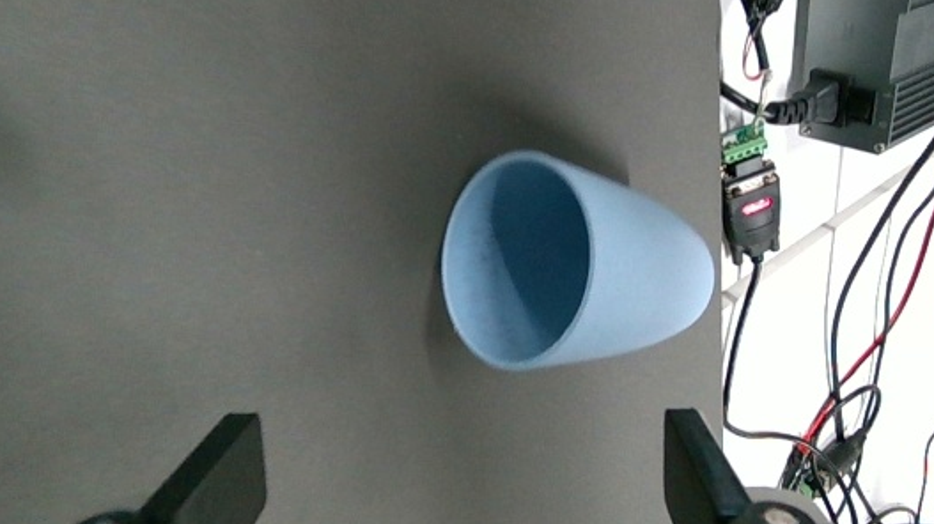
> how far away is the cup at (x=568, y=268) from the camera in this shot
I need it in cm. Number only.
31.8
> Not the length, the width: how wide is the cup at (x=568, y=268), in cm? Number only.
7.9
